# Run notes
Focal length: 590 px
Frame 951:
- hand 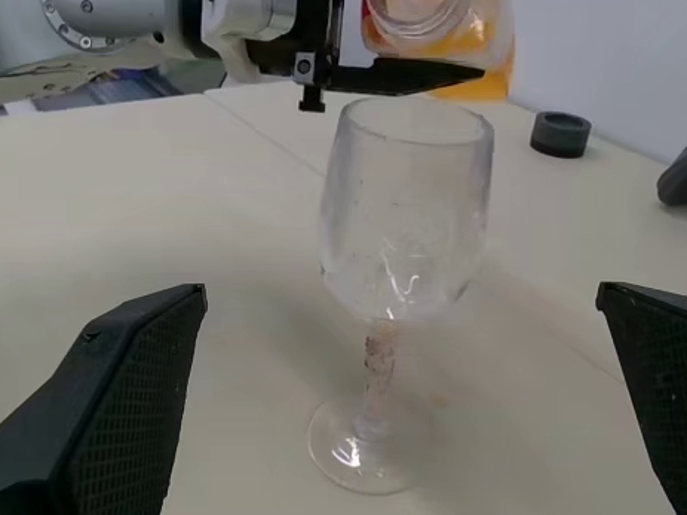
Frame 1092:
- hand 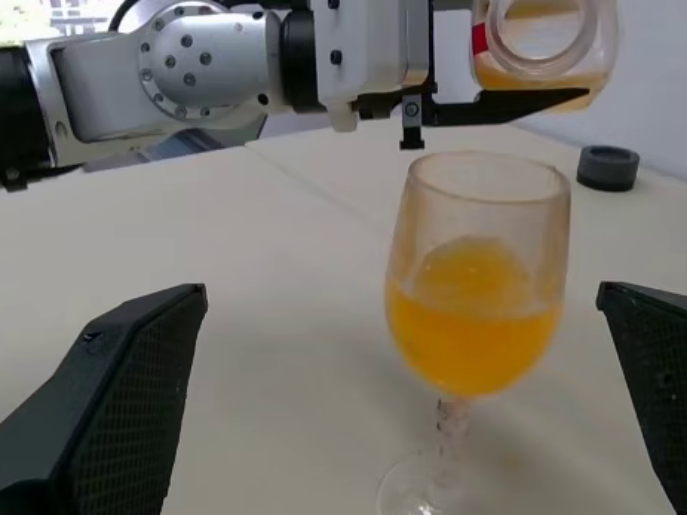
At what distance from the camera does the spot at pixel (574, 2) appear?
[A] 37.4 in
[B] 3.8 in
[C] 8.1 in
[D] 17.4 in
C
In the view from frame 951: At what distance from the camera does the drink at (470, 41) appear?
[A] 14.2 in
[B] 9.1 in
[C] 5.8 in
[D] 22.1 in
B
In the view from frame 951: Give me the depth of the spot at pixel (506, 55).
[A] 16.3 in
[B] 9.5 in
B
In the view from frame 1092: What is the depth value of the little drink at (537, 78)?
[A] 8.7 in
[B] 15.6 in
A
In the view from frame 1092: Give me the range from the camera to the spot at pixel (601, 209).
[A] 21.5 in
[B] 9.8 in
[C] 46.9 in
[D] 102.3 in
A
